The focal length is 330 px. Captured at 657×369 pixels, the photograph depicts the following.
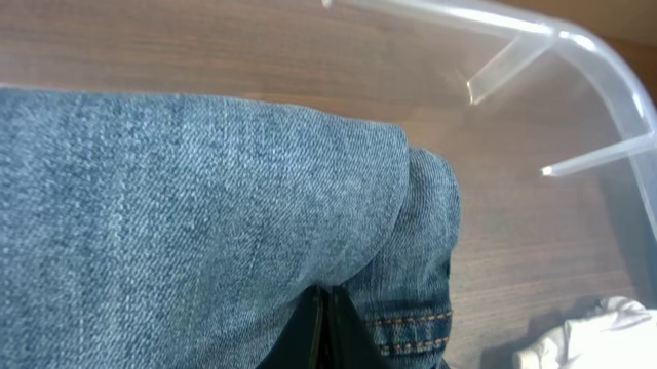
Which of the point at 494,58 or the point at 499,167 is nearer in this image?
the point at 499,167

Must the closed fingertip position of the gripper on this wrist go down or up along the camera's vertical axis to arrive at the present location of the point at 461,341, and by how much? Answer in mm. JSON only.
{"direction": "down", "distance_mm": 62}

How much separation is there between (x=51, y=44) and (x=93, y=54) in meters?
0.02

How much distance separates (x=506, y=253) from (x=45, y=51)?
304mm

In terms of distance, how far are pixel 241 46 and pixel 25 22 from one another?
4.29 inches

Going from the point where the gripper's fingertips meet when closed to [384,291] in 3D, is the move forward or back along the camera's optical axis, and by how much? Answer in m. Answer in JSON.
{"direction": "forward", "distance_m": 0.019}

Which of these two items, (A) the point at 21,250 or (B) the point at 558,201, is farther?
(B) the point at 558,201

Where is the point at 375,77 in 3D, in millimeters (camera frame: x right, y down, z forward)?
(33, -79, 242)

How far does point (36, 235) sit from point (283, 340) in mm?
65

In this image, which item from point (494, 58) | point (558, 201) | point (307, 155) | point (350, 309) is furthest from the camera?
point (494, 58)

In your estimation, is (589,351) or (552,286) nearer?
(589,351)

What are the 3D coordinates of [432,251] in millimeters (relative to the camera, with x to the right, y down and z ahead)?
(36, 23, 118)

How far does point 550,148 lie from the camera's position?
28.8cm

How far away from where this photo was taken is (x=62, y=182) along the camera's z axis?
81 mm

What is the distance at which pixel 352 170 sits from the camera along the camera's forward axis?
103 mm

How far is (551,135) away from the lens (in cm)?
29.4

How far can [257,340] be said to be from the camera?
0.10 metres

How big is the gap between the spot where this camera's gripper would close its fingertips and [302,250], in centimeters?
1.6

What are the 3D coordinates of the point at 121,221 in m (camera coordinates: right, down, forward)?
(-0.052, 0.009, 0.083)

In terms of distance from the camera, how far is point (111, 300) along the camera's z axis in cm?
8.3

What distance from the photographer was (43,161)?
0.08 metres

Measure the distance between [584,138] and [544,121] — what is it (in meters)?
0.05

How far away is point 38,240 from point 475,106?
11.04 inches

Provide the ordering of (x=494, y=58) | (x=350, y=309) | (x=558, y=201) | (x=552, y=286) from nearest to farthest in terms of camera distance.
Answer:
1. (x=350, y=309)
2. (x=552, y=286)
3. (x=558, y=201)
4. (x=494, y=58)

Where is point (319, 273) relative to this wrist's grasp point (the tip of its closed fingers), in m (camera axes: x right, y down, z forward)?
(-0.002, -0.006, 0.009)

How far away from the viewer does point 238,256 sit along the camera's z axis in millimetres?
93

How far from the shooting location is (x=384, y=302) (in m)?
0.11
